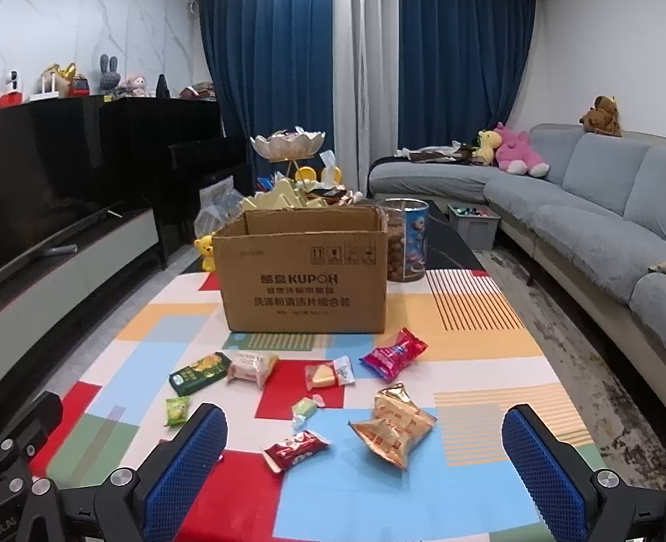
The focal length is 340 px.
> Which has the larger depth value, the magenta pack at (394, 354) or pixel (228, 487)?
The magenta pack at (394, 354) lies farther out.
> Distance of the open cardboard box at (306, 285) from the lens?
It's 44.0cm away.
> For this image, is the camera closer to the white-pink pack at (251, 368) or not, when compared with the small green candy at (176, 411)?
No
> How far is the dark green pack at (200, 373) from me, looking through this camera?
The camera is 39.1cm from the dark green pack at (200, 373).
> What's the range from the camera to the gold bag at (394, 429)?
26.4cm or so.
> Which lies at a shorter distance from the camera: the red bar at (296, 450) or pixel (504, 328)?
Pretty sure it's the red bar at (296, 450).
